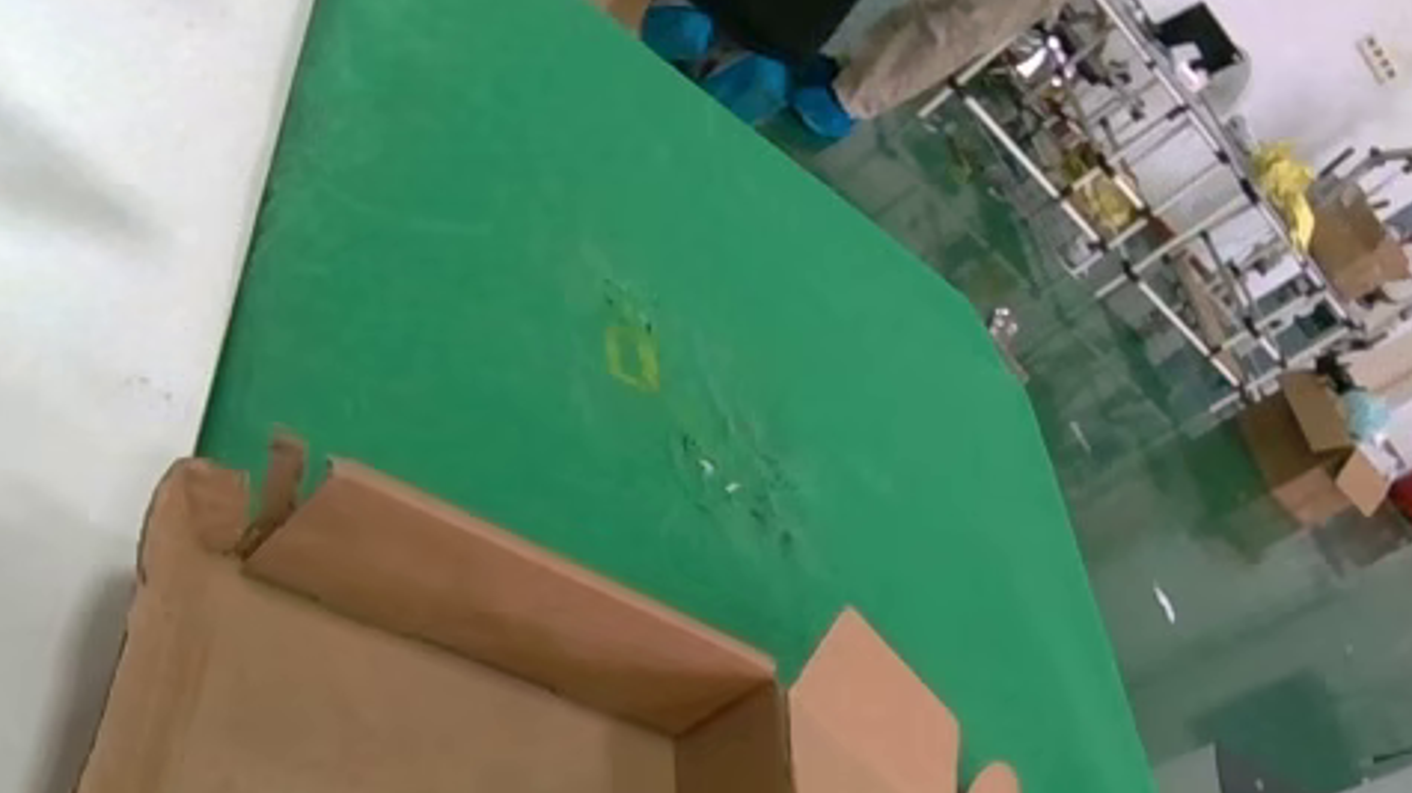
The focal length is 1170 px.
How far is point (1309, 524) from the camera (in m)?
5.23
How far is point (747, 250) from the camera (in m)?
0.69
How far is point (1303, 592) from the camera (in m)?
4.57
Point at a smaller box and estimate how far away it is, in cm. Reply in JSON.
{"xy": [1312, 464], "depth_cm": 498.2}
